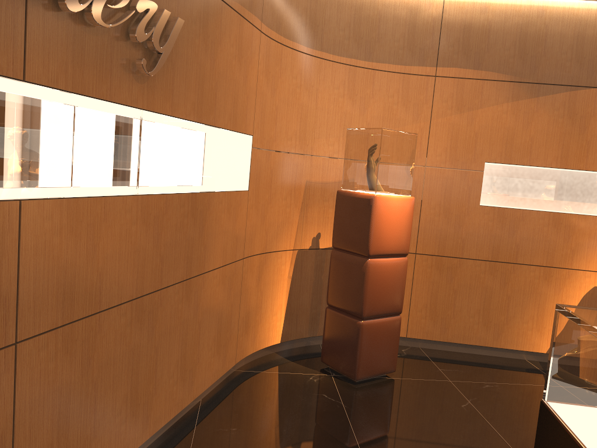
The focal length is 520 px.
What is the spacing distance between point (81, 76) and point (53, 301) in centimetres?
88

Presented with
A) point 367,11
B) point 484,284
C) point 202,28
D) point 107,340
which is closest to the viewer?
point 107,340

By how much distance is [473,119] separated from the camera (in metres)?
4.79

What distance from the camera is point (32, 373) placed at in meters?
1.94

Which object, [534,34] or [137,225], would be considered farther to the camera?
[534,34]

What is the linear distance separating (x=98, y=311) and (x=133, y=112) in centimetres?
91

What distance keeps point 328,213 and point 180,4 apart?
8.12 ft

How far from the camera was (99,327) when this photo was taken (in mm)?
2303

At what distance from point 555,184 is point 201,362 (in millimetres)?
3549

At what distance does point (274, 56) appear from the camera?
3.99 meters

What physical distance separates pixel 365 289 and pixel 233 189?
1.28m

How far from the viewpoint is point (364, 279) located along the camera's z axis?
397 centimetres

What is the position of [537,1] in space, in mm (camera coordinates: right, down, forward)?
(2144, -1993, 4633)

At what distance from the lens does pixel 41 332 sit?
1959 mm

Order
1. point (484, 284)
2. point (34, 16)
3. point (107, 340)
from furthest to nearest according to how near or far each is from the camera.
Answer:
point (484, 284)
point (107, 340)
point (34, 16)

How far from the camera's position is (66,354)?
2.11 m

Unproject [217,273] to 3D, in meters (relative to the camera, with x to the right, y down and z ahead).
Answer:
(-0.54, 0.33, 3.47)

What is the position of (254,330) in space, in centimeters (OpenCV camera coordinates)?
(-36, 87, 424)

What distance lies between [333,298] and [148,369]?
1858 mm

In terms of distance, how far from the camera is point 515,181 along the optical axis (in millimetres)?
4805

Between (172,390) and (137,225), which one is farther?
(172,390)

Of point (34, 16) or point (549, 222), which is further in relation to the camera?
point (549, 222)

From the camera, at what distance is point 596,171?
4.73 meters
